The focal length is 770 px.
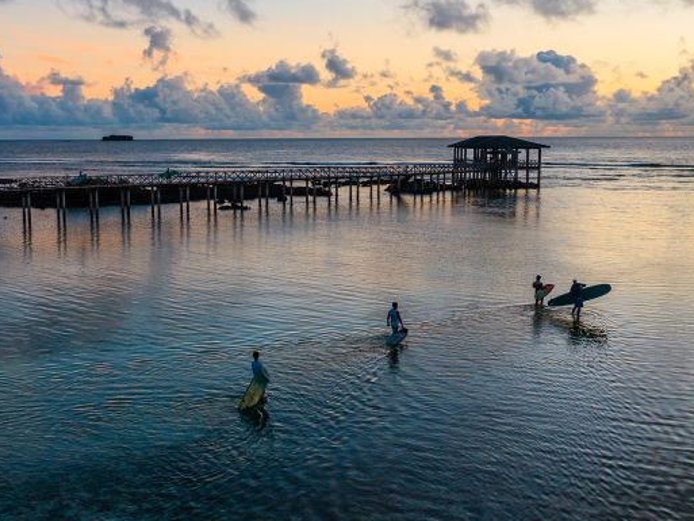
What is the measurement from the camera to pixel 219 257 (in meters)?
44.0

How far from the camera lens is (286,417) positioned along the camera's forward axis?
18.8 meters

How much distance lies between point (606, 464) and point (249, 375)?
31.7 ft

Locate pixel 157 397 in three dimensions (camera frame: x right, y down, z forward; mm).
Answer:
(-4974, 3595, 19878)

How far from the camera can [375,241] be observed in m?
51.7

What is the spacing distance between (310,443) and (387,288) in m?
17.7

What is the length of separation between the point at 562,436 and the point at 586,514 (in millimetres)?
3551

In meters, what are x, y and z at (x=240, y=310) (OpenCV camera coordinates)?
(-4.19, 1.96, 29.89)

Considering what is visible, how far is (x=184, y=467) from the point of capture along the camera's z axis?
15905mm

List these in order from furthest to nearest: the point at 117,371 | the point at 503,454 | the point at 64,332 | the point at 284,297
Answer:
the point at 284,297 → the point at 64,332 → the point at 117,371 → the point at 503,454

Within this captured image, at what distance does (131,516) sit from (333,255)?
104 feet

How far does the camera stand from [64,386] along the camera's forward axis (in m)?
20.6

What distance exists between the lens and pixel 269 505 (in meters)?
14.5

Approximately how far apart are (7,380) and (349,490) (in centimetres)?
1116

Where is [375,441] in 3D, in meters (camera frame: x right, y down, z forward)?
(0.62, 4.07, 17.45)

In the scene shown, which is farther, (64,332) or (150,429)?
(64,332)

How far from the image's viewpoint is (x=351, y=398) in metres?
20.1

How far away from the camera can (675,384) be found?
21759 millimetres

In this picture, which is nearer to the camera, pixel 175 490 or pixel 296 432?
pixel 175 490

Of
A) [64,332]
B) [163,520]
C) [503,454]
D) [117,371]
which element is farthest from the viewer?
[64,332]

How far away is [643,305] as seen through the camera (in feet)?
104

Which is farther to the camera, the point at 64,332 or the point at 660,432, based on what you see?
the point at 64,332

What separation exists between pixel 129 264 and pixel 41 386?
21168mm
